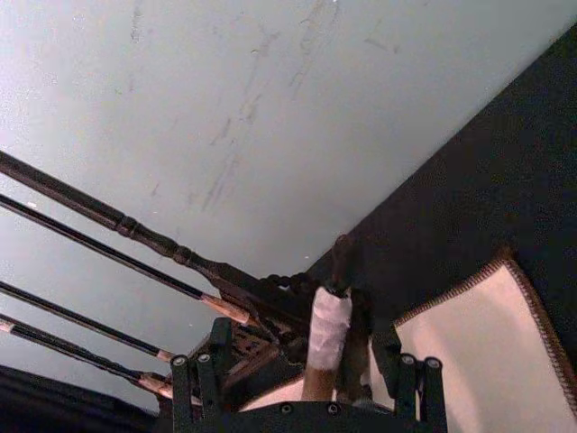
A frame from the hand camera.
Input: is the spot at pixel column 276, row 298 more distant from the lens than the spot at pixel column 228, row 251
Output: Nope.
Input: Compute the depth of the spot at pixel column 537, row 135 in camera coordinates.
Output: 9.2 inches.
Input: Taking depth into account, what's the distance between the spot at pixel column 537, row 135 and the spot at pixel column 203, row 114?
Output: 11.0 inches.
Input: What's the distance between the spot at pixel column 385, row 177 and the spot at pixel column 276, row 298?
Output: 7.2 inches.
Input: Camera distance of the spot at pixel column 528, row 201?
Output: 8.5 inches.
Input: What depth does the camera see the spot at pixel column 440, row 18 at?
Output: 10.5 inches.
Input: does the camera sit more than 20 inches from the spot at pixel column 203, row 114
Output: Nope.
